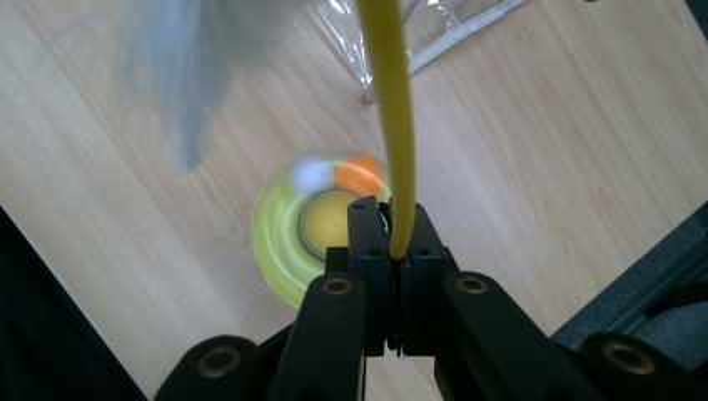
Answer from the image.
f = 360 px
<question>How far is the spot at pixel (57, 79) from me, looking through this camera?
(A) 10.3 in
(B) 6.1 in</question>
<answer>A</answer>
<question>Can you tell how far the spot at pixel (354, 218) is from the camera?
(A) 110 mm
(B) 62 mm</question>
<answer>A</answer>
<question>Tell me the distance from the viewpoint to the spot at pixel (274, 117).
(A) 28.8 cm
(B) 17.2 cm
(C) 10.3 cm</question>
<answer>A</answer>
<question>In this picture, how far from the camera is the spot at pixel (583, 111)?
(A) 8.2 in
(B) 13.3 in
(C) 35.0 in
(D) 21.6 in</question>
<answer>B</answer>
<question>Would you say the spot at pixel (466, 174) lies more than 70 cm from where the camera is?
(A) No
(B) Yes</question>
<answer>A</answer>
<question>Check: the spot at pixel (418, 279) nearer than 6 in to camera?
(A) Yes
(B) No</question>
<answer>A</answer>
